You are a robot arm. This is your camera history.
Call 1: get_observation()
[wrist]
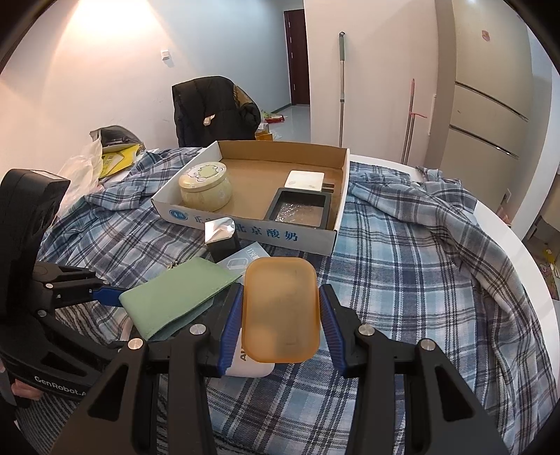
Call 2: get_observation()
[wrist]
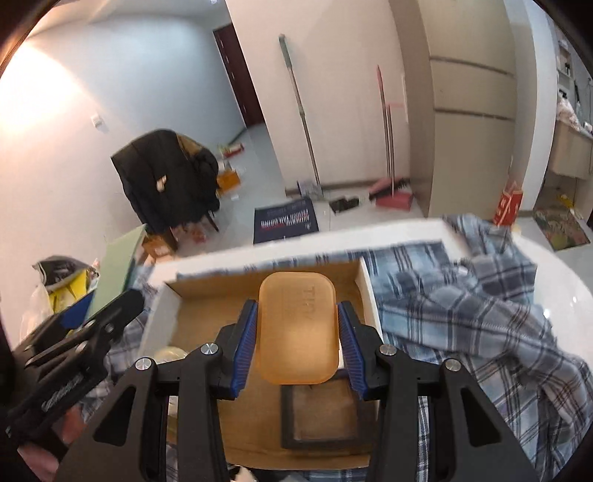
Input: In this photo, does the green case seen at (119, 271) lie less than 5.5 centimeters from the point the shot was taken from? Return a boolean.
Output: False
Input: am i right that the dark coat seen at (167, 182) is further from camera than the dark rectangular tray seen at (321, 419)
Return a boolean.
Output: True
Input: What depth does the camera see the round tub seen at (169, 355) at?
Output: 17.3 centimeters.
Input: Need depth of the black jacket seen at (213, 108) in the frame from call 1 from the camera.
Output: 124.9 centimeters.
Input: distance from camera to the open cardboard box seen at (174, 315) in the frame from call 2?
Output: 25.3 centimeters.
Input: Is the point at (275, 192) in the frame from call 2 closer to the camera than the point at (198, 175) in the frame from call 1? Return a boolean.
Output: False
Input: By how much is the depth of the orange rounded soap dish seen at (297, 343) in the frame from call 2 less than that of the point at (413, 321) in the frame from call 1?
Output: 4.8 centimeters.
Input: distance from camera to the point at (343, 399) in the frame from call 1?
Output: 11.8 centimeters.
